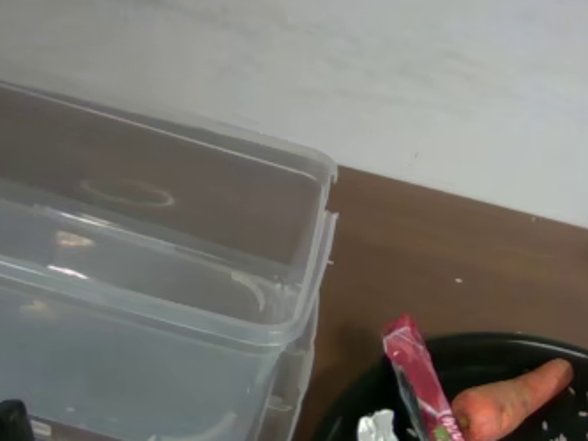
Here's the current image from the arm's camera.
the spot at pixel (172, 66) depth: 59.3 cm.
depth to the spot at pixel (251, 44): 57.9 cm.
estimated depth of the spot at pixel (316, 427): 29.6 cm.
